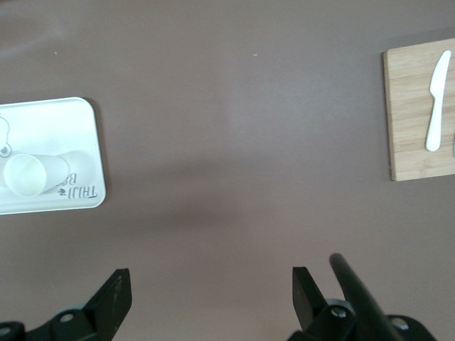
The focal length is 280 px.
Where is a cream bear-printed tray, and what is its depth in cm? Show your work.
Position in the image: (52, 127)
Edge pixels: (45, 100), (53, 210)
Apparent span = sqrt((53 - 45)^2 + (210 - 100)^2) = 110 px
Actual span ≈ 22.2 cm
Distance = focal length * actual span / apparent span = 280 * 22.2 / 110 = 56.5 cm
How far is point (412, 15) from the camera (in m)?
0.482
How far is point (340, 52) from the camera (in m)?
0.497
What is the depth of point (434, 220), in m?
0.532
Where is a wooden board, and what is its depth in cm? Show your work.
Position in the image: (409, 65)
Edge pixels: (419, 45), (425, 177)
Apparent span = sqrt((425 - 419)^2 + (177 - 45)^2) = 132 px
Actual span ≈ 23.6 cm
Distance = focal length * actual span / apparent span = 280 * 23.6 / 132 = 50.1 cm
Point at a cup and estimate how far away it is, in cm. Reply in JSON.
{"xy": [30, 175], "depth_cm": 52.2}
